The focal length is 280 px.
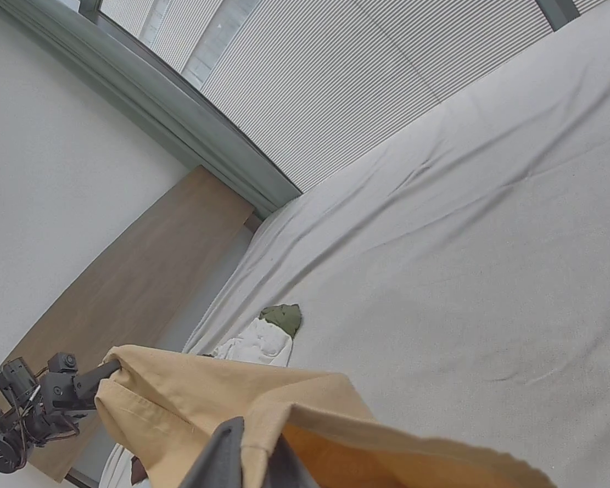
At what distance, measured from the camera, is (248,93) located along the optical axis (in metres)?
1.25

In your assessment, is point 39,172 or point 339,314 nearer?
point 339,314

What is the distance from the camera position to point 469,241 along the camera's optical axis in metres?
0.41

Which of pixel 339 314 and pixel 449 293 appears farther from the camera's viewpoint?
pixel 339 314

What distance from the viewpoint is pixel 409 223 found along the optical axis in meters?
0.56

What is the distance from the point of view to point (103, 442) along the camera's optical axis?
67.0 cm

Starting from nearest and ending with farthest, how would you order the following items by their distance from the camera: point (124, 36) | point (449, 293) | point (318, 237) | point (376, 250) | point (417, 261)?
point (449, 293)
point (417, 261)
point (376, 250)
point (318, 237)
point (124, 36)

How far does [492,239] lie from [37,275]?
1302 mm

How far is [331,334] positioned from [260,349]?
14.7cm

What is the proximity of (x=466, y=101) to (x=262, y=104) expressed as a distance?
0.87 m

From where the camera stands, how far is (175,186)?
1289 mm

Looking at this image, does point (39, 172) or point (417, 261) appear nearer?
point (417, 261)

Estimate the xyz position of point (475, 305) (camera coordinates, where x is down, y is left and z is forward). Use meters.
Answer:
(0.070, -0.211, 0.327)

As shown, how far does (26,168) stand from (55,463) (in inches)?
46.46

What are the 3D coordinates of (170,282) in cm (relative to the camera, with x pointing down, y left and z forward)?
(15.5, 54.6, 106.9)

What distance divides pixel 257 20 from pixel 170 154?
81.9cm

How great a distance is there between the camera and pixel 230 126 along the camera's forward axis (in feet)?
4.42

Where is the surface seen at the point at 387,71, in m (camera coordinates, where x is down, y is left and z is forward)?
(-0.667, -0.339, 1.034)

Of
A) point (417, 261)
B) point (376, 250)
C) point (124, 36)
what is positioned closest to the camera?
point (417, 261)

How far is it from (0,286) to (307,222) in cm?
115.8

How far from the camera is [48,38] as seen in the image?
99.2 cm

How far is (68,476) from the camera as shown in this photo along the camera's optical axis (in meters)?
0.53

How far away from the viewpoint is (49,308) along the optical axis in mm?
718
